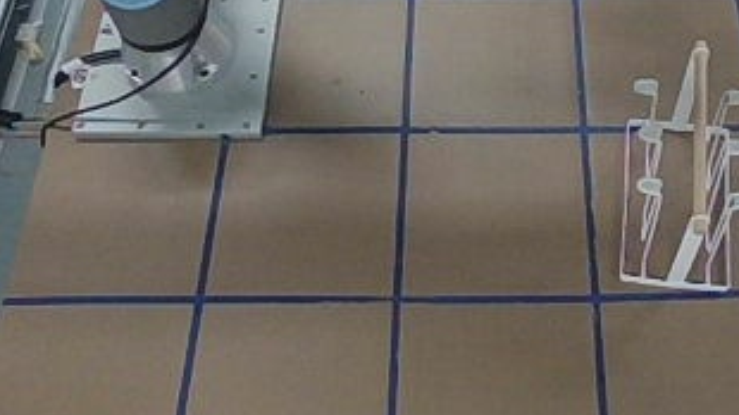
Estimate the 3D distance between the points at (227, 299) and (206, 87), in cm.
30.7
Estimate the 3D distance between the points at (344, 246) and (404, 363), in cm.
16.9
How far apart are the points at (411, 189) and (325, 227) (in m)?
0.119
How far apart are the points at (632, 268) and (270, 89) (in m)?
0.545
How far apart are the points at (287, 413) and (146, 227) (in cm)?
31.0
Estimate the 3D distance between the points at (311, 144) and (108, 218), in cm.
27.0
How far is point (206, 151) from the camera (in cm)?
116.3
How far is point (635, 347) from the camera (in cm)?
102.9
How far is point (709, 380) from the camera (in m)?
1.007
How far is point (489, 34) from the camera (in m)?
1.262
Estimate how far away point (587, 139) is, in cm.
117.3
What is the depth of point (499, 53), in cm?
124.7
